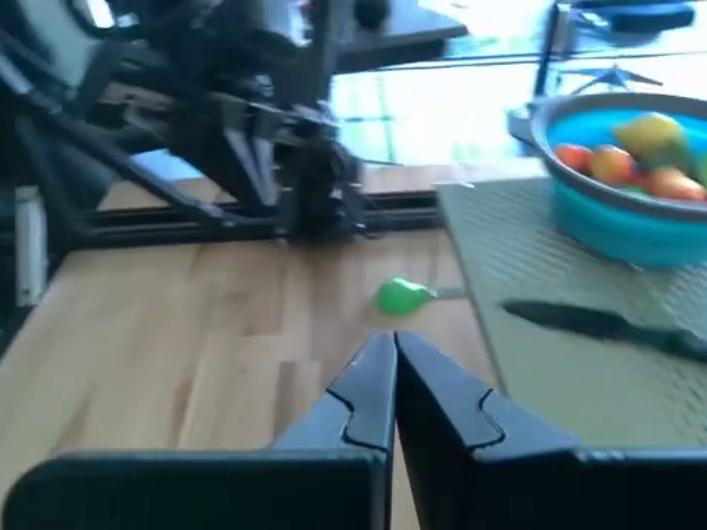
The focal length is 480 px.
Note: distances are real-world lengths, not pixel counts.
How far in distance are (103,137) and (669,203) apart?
609 mm

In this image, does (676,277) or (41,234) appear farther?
(41,234)

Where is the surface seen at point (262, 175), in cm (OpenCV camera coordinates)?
(-6.2, -6.1, 32.7)

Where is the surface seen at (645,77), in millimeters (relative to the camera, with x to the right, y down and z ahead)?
(1894, -1217, 3048)

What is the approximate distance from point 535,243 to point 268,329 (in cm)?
30.5

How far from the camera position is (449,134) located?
2.750 meters

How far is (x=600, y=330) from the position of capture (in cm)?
32.8

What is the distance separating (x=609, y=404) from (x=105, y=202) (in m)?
0.752

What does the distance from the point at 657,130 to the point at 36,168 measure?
689 mm

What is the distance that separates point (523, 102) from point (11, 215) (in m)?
3.021

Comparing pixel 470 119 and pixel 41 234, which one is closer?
pixel 41 234

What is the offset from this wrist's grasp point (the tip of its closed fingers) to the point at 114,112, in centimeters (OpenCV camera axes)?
(-15.7, -11.1, 18.0)

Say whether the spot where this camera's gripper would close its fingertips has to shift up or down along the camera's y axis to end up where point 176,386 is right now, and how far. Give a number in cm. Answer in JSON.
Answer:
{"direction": "down", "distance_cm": 10.8}

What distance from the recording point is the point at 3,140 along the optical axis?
0.568 m

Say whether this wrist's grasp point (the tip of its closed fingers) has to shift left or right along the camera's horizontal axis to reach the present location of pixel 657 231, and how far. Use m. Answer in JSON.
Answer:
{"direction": "right", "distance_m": 0.203}

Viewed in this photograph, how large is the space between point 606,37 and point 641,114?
9.487ft

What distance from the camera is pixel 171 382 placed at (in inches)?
19.61

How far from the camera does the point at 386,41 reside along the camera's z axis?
3.018 ft

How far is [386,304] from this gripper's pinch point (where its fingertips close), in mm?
453

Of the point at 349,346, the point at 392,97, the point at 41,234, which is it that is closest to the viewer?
the point at 349,346

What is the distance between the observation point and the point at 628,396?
11.56 inches

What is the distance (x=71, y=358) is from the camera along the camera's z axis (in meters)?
0.525

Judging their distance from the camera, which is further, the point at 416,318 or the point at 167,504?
the point at 416,318

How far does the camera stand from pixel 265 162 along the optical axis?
33.4cm

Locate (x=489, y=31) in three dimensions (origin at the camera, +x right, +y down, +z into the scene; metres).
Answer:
(0.958, -1.642, 3.324)

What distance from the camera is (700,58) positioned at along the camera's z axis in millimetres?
3352

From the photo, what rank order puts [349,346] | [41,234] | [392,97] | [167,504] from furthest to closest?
[392,97] → [41,234] → [349,346] → [167,504]
